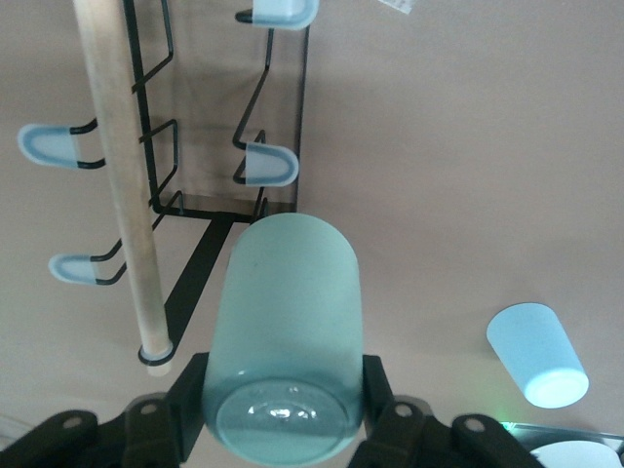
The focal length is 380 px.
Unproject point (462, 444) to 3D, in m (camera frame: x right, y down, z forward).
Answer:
(0.039, 0.055, 0.099)

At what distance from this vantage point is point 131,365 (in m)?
0.478

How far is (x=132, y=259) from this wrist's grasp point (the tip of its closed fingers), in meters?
0.089

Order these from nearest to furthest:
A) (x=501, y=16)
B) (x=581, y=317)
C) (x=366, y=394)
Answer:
(x=366, y=394)
(x=501, y=16)
(x=581, y=317)

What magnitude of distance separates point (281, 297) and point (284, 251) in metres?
0.028

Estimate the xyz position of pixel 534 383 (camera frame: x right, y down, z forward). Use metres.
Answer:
(0.207, 0.139, 0.352)

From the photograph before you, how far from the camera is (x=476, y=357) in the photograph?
0.450 metres

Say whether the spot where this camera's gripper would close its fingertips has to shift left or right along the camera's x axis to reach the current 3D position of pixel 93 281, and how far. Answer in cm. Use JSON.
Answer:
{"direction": "left", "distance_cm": 11.5}

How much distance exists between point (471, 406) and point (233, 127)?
0.460 metres

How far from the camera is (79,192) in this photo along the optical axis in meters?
0.352

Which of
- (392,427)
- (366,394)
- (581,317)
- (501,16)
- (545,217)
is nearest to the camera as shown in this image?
(392,427)

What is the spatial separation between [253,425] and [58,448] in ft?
0.176

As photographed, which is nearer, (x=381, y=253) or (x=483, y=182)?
(x=483, y=182)

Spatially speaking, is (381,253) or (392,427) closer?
(392,427)

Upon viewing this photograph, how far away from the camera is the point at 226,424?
123mm

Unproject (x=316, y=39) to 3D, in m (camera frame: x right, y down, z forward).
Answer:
(0.001, -0.146, 0.280)

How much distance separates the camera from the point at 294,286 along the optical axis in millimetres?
141

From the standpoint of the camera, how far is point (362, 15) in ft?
0.888

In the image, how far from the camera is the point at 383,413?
0.112 m

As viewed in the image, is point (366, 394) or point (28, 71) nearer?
point (366, 394)

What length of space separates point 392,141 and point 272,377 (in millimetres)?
251

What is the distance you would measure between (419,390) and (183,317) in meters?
0.363

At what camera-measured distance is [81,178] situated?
34.5 cm

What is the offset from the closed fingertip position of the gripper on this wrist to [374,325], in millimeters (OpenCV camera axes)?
(79, 42, 264)

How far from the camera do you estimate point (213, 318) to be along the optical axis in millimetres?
428

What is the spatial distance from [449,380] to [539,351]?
142mm

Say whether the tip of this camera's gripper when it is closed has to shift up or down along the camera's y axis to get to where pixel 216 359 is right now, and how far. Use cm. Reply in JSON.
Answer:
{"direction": "up", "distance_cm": 1.8}
